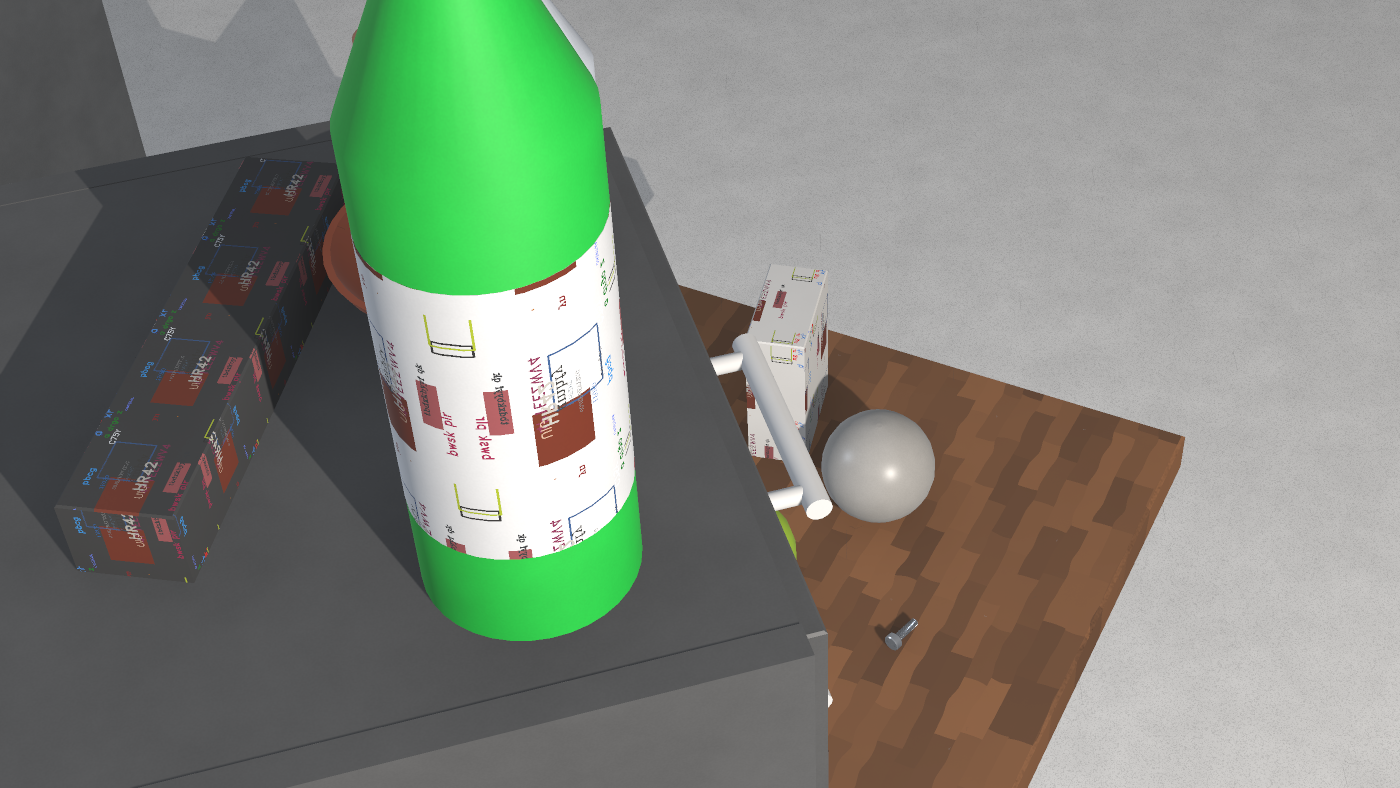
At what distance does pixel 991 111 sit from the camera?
2.767m

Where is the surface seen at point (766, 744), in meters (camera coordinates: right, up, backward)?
(0.022, -0.118, -0.693)

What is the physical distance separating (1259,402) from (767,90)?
33.18 inches

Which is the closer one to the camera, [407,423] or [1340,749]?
[407,423]

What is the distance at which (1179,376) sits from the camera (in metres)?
2.377

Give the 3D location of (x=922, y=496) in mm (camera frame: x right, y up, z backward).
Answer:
(129, -60, -1199)

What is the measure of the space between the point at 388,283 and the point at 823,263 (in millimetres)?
1987

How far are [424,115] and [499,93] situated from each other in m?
0.021

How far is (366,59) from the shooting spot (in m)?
0.550

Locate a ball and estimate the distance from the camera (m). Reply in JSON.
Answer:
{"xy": [878, 466], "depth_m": 1.181}

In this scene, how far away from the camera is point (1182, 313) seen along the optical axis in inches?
96.68

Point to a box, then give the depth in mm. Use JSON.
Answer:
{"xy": [205, 379], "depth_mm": 730}

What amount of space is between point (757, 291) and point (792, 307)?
1.297 meters

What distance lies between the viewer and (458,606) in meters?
0.677

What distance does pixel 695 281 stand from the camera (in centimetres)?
253.8

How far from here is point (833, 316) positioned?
2.480 m

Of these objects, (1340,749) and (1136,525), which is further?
(1340,749)

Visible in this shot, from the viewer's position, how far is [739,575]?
69.6 centimetres
